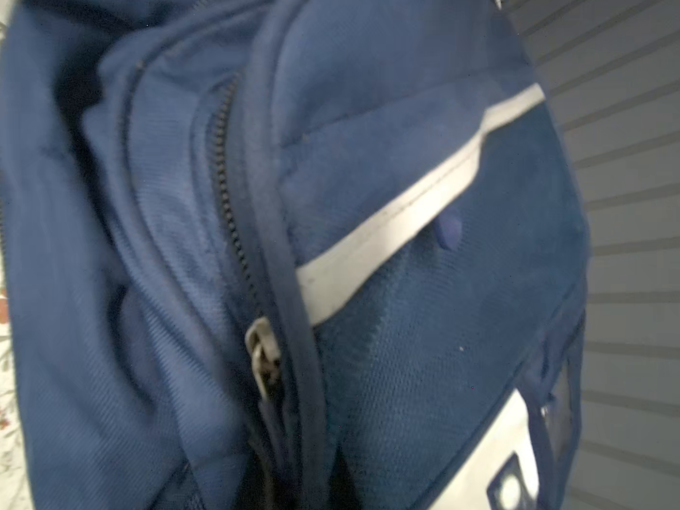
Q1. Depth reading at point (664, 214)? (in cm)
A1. 42.6 centimetres

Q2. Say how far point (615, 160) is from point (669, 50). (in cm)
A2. 12.2 centimetres

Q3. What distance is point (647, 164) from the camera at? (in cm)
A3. 44.2 centimetres

